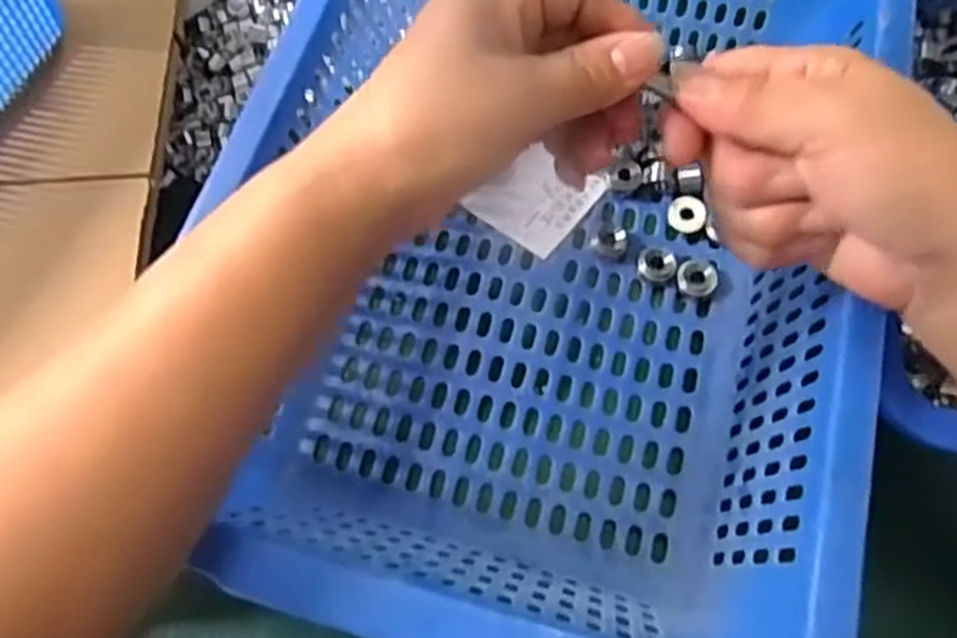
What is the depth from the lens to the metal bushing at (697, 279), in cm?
42.6
